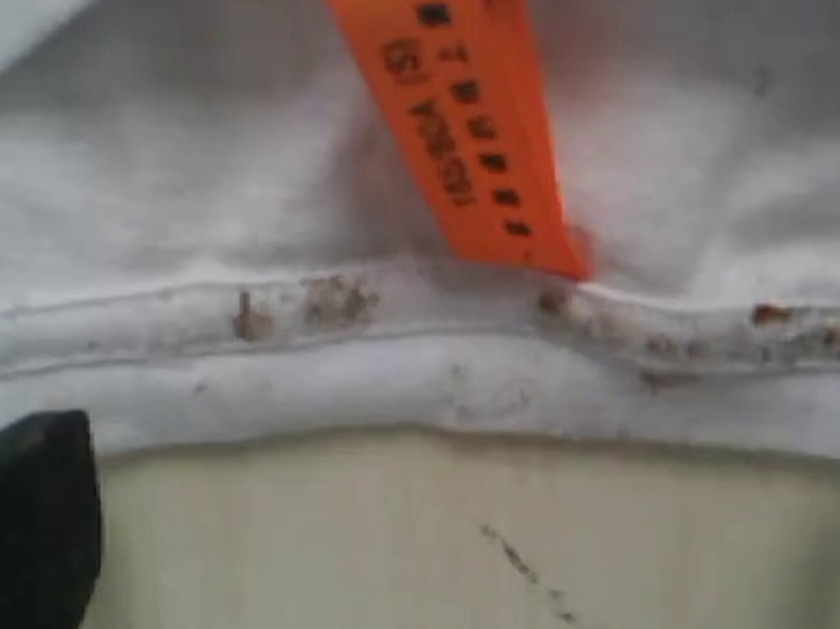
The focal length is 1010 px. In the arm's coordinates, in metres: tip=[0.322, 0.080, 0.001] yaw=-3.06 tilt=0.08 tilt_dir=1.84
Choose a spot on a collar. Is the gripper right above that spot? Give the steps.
Collar: at (455, 343)
Going straight down, the gripper lands at: (503, 410)
Error right in the picture ≈ -0.006 m
Error up in the picture ≈ 0.012 m
Picture right, in the arm's axes = (cos(yaw), sin(yaw)) = (cos(-3.06), sin(-3.06)) = (-0.997, -0.082)
Picture up, in the arm's axes = (-sin(yaw), cos(yaw)) = (0.082, -0.997)
Move = error right × picture right + error up × picture up = -0.006 × (-0.997, -0.082) + 0.012 × (0.082, -0.997) = (0.007, -0.011) m
Goal = tip + move = (0.322, 0.080) + (0.007, -0.011) = (0.329, 0.069) m
Distance to move = √(0.007² + (-0.011)²) = 0.013 m
Lined up (within 0.02 m)? 0.013 < 0.02, so yes
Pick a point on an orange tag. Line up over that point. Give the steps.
Orange tag: at (455, 78)
Going straight down, the gripper lands at: (503, 410)
Error right in the picture ≈ -0.005 m
Error up in the picture ≈ 0.050 m
Picture right, in the arm's axes = (cos(yaw), sin(yaw)) = (cos(-3.06), sin(-3.06)) = (-0.997, -0.082)
Picture up, in the arm's axes = (-sin(yaw), cos(yaw)) = (0.082, -0.997)
Move = error right × picture right + error up × picture up = -0.005 × (-0.997, -0.082) + 0.050 × (0.082, -0.997) = (0.009, -0.049) m
Goal = tip + move = (0.322, 0.080) + (0.009, -0.049) = (0.331, 0.031) m
Distance to move = √(0.009² + (-0.049)²) = 0.050 m
Lined up before moving (within 0.02 m)? 0.050 ≥ 0.02, so no
